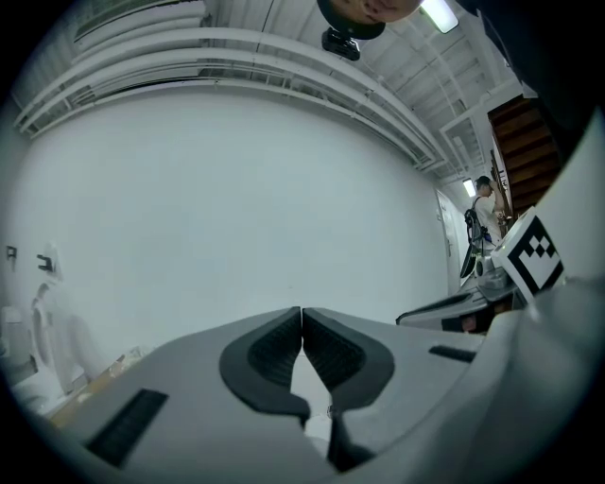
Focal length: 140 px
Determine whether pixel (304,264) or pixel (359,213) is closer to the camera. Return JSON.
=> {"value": "pixel (304,264)"}
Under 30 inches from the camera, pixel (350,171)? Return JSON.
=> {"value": false}
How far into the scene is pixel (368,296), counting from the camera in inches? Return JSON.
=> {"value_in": 38.3}
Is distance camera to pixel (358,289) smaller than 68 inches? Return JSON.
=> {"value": true}
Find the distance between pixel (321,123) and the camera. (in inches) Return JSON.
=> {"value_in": 45.1}
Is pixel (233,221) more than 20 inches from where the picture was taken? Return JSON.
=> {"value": true}
